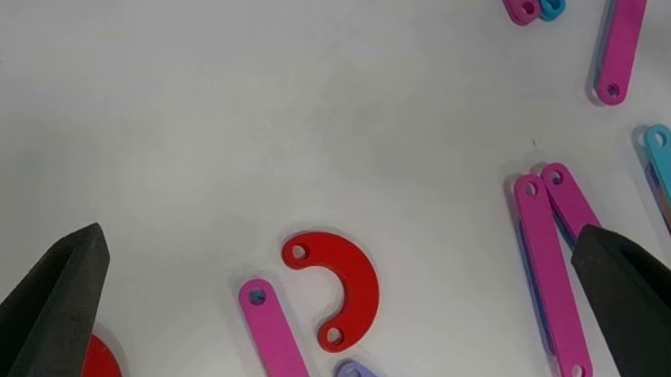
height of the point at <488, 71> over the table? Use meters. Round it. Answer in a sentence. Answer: It's 0.00 m up.
